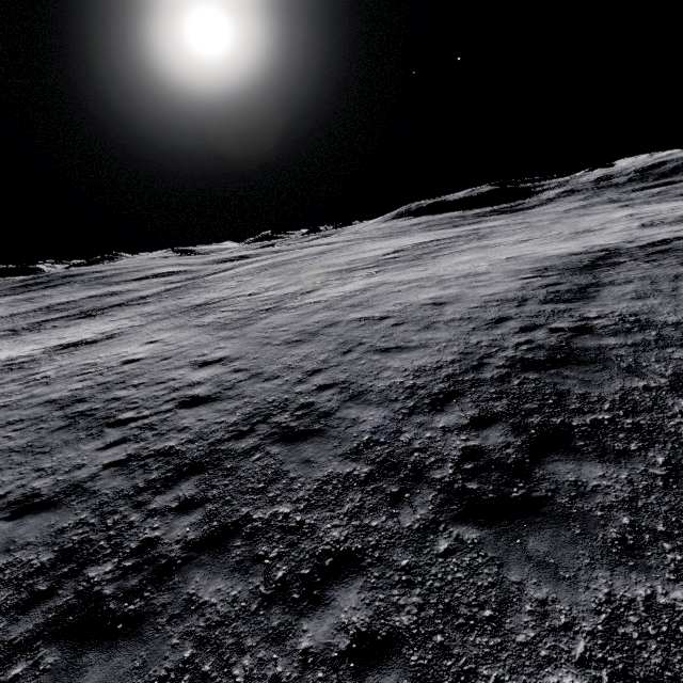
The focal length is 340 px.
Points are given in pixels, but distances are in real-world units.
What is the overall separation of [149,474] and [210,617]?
12.9 ft

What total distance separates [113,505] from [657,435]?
32.6ft

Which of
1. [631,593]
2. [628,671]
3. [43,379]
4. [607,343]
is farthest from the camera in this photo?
[43,379]

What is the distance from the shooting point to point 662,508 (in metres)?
4.50

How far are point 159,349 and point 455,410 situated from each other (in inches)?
589

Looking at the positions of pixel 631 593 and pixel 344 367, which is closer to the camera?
pixel 631 593

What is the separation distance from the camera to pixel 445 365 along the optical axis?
28.7 ft

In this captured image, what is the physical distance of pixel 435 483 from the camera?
564 centimetres

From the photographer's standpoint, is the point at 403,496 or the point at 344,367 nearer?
the point at 403,496

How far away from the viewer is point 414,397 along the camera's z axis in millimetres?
7848

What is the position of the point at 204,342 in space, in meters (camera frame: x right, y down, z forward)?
(-6.46, 0.03, 16.08)

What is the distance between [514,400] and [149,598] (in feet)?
23.3

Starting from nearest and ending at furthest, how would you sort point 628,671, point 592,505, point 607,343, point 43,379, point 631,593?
point 628,671 → point 631,593 → point 592,505 → point 607,343 → point 43,379

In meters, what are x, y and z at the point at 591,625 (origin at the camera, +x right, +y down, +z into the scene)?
(2.67, 3.04, 3.65)

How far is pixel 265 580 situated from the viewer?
4.85 metres

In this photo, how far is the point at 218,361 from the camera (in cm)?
1307

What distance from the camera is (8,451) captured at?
391 inches

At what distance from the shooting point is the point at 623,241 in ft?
54.6

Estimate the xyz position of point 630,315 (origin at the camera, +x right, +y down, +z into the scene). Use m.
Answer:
(7.46, -0.68, 8.83)

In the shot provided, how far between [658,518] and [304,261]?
39.0 metres

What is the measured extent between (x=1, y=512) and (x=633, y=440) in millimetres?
12391

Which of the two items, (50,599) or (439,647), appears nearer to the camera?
(439,647)

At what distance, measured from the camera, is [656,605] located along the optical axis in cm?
367
